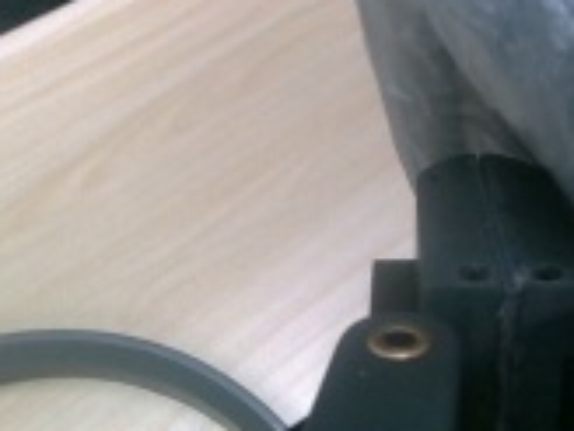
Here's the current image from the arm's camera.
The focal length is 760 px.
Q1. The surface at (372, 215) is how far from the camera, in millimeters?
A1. 364 mm

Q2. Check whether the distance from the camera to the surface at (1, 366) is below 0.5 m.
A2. yep

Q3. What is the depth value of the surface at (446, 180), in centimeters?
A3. 10.6 cm

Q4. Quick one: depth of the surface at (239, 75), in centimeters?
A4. 41.1 cm

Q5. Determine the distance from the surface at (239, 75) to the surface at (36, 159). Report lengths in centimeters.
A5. 10.9 cm

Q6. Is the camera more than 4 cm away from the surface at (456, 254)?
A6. yep

